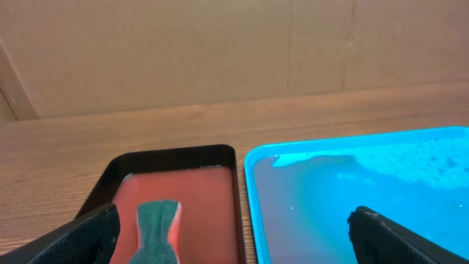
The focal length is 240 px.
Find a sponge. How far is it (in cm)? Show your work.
Position in the image: (158, 213)
Opposite edges: (138, 231), (179, 232)
Apparent size = sqrt((179 - 138)**2 + (232 - 231)**2) = 41 px
Real size ~ 4.4 cm
Depth = focal length * real size / apparent size = 240 * 4.4 / 41 = 25.8 cm
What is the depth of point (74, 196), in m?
0.356
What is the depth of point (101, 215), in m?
0.083
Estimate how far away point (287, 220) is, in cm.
28.9
